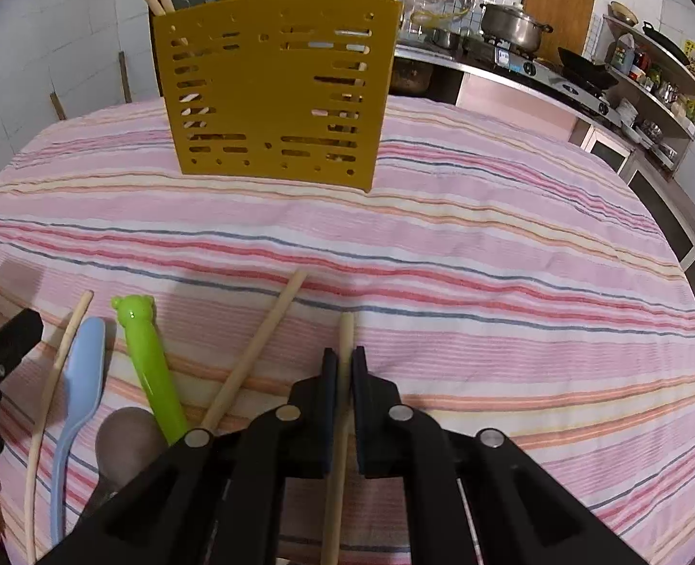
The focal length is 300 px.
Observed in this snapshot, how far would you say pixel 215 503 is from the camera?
0.052 meters

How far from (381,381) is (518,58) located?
1141mm

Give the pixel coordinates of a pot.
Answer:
(510, 26)

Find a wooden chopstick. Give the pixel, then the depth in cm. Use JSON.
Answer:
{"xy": [345, 334], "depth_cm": 12.8}

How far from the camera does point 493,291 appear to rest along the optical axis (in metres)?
0.153

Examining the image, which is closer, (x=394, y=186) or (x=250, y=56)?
(x=250, y=56)

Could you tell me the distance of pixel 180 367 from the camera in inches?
4.47

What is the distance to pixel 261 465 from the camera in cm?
5.6

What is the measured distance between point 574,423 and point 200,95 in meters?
0.300

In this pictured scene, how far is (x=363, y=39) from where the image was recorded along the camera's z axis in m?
0.121

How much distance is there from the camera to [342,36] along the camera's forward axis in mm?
120

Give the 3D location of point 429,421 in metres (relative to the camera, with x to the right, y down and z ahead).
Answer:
(0.023, 0.038, 0.073)

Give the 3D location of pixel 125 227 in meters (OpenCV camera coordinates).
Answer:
(-0.152, -0.037, 0.159)

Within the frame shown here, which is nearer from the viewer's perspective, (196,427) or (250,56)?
(196,427)

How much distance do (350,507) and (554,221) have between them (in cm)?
24.6

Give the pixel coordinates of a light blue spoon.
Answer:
(82, 367)

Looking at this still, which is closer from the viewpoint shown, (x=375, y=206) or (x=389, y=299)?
(x=389, y=299)

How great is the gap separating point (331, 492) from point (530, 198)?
0.255m

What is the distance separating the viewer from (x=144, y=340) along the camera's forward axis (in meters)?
0.106

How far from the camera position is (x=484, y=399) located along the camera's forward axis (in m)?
0.118

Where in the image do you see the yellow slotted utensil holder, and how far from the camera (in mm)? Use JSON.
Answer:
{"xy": [274, 93], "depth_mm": 150}

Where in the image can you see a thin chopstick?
[60,353]

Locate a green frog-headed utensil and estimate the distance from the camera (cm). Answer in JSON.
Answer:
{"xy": [146, 358], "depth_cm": 10.1}
